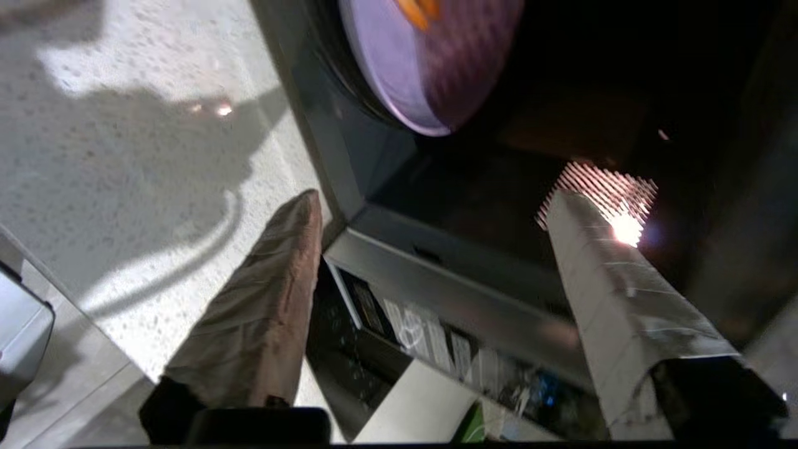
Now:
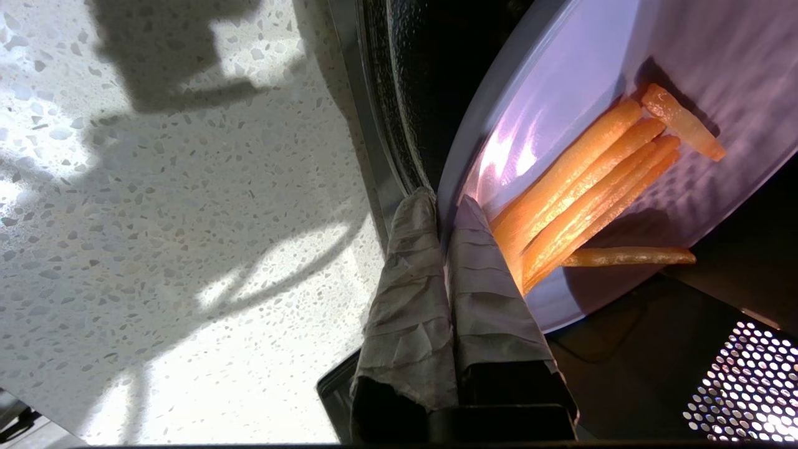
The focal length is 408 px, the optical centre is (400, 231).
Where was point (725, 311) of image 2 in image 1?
[561, 161]
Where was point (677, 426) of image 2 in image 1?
[532, 228]
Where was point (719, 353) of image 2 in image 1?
[557, 185]
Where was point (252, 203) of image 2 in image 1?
[205, 115]
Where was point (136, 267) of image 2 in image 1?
[122, 160]
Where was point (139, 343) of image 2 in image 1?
[128, 229]
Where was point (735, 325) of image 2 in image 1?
[567, 168]
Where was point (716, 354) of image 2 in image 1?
[555, 186]
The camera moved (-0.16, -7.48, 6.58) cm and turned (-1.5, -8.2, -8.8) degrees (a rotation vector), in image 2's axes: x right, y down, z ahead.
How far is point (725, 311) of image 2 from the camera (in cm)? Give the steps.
Match in image 1: (561, 161)
Lens distortion: small
Without the rotation = (561, 161) rotated by (1.5, 8.2, 8.8) degrees = (644, 177)
Shift in y = 177 - 311 = -134 px
Pixels from centre = 177 - 231 = -54 px
Depth = (focal length * move down - pixels from centre * move ahead) / shift = (408 * (-7.48) - (-54) * 6.58) / (-134) = (-3051.84 - (-355.32)) / (-134) = -2696.52 / (-134) = 20.1 cm
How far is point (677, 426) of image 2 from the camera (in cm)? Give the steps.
Match in image 1: (532, 228)
Lens distortion: small
Without the rotation = (532, 228) rotated by (1.5, 8.2, 8.8) degrees = (600, 243)
Shift in y = 243 - 426 = -183 px
Pixels from centre = 243 - 231 = 12 px
Depth = (focal length * move down - pixels from centre * move ahead) / shift = (408 * (-7.48) - 12 * 6.58) / (-183) = (-3051.84 - 78.96) / (-183) = -3130.8 / (-183) = 17.1 cm
